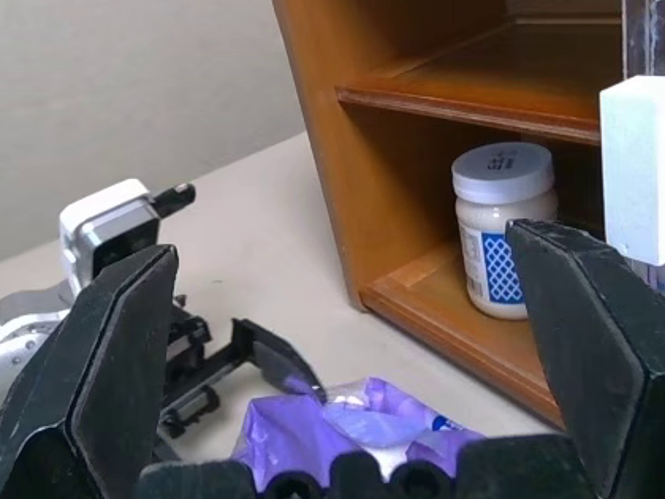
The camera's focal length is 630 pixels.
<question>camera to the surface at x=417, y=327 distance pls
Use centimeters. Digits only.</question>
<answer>40.6</answer>
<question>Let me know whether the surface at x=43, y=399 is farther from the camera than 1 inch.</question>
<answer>Yep</answer>
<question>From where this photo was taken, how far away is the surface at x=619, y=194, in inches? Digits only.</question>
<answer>8.8</answer>
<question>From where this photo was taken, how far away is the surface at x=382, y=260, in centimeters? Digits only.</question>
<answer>45.4</answer>
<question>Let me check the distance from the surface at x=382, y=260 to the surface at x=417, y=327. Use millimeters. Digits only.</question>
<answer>66</answer>
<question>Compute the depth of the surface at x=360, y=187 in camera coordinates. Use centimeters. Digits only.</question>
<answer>42.3</answer>
